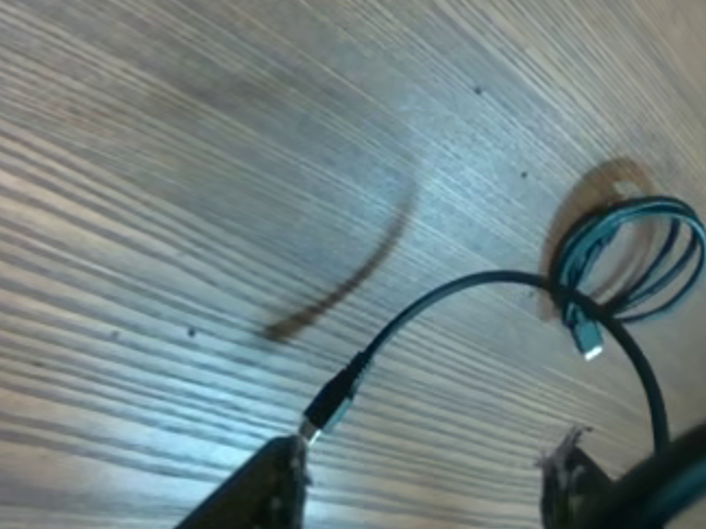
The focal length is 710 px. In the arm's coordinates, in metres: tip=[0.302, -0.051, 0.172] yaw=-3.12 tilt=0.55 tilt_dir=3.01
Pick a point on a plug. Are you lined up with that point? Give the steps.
Plug: pixel (327, 414)
Spot straight below the gripper: (140, 76)
Gap right in the image ≈ 0.054 m
Gap up in the image ≈ -0.184 m
Image right, in the arm's axes = (cos(yaw), sin(yaw)) = (cos(-3.12), sin(-3.12)) = (-1.000, -0.022)
Image up, in the arm's axes = (-sin(yaw), cos(yaw)) = (0.022, -1.000)
Move = gap right * image right + gap up * image up = 0.054 * (-1.000, -0.022) + (-0.184) * (0.022, -1.000) = (-0.058, 0.183) m
New position = tip + move = (0.302, -0.051) + (-0.058, 0.183) = (0.244, 0.132) m
Distance to move = sqrt((-0.058)^2 + 0.183^2) = 0.192 m
Lined up (within 0.02 m)? 0.192 >= 0.02, so no
